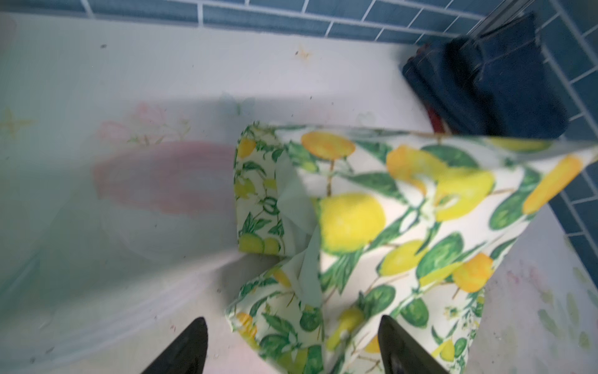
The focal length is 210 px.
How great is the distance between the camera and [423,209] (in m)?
0.074

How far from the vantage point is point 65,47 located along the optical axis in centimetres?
21.1

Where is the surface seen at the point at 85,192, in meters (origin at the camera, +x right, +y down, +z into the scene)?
(-0.178, -0.010, 0.182)

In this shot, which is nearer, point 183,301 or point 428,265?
point 428,265

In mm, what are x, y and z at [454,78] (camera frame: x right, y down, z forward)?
(274, -197, 351)

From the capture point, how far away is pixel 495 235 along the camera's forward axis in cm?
10.3

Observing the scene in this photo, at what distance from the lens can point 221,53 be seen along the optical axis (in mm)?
271

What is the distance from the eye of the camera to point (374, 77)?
0.363 meters

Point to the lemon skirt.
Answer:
(356, 220)

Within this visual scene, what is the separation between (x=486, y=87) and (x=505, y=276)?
278 millimetres

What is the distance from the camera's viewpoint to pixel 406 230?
0.248 ft

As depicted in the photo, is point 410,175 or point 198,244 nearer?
point 410,175

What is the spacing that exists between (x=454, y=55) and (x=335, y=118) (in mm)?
246

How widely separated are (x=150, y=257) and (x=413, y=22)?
0.583m

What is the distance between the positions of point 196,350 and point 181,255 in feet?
0.421

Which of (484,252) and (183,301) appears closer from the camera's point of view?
(484,252)

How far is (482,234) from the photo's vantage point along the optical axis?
0.097 m

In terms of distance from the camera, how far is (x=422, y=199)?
7.2cm
